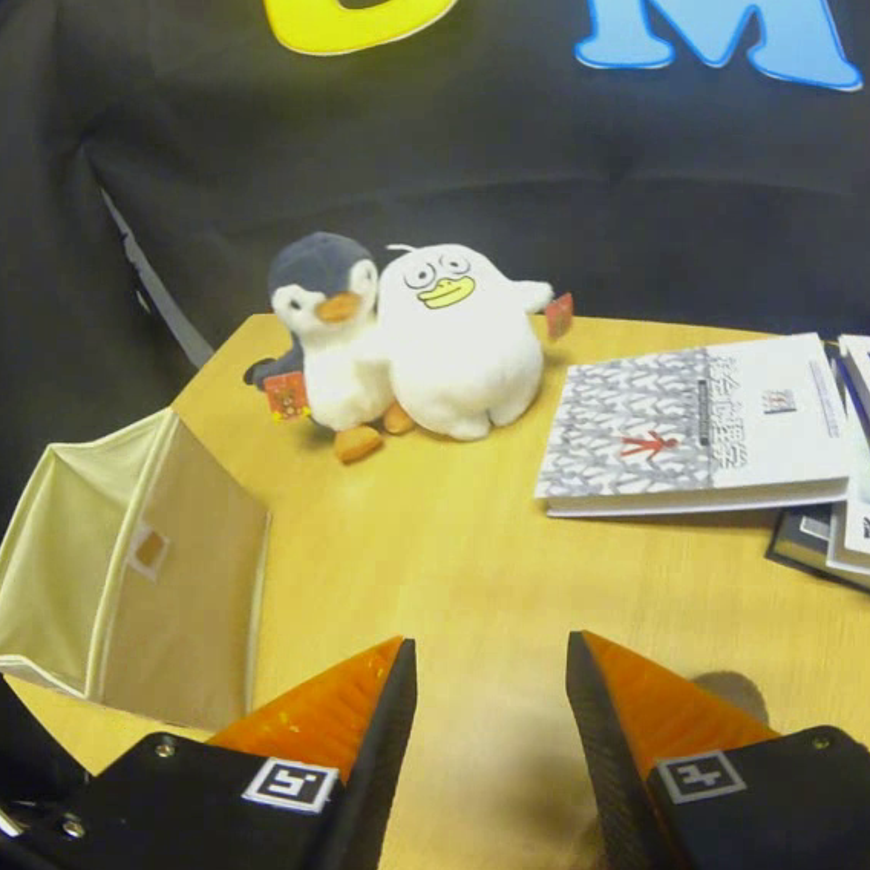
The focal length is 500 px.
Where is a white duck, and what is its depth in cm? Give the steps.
Pixel: (458, 342)
Endpoints: (384, 335), (544, 351)
Apparent span = √((544 − 384)² + (351 − 335)²) = 161 px
True span ≈ 14.8 cm
Depth = focal length × true span / apparent span = 500 × 14.8 / 161 = 46.0 cm
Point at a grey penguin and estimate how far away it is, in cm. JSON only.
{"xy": [330, 334], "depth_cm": 42.8}
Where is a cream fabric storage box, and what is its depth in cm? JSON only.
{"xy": [129, 572], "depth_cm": 26.2}
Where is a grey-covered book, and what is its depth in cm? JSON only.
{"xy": [696, 426], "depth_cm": 36.5}
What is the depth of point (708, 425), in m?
0.360
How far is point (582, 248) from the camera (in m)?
0.612
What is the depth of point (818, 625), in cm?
29.4
